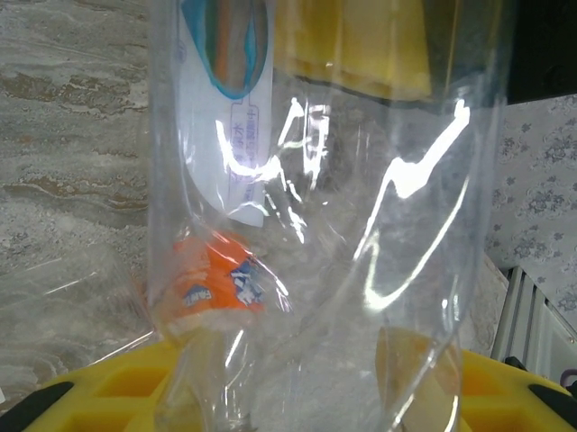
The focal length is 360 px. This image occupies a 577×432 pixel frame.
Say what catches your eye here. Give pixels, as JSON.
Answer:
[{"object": "crumpled clear wall", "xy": [361, 271]}, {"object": "orange label", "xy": [212, 282]}]

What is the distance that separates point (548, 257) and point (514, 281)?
0.069 metres

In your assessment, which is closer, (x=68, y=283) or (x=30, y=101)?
(x=68, y=283)

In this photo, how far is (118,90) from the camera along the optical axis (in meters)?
0.327

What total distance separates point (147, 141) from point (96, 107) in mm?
50

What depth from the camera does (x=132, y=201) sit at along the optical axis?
28.0 centimetres

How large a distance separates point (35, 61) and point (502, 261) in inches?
27.80

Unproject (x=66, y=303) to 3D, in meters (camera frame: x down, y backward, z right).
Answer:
(0.055, -0.221, -0.143)

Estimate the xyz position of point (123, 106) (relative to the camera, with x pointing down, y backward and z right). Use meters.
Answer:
(-0.100, -0.320, -0.154)

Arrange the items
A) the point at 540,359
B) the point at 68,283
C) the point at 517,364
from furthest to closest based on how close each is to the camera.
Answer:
the point at 540,359, the point at 517,364, the point at 68,283

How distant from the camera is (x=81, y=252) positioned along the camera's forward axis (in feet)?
0.790

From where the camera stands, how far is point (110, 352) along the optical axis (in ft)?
0.725

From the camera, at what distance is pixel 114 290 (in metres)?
0.240

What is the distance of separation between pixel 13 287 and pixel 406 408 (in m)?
0.238

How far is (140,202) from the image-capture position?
0.283m

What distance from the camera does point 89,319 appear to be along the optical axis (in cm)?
22.4

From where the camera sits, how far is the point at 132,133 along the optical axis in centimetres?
31.1

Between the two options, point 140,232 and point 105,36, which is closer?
point 140,232
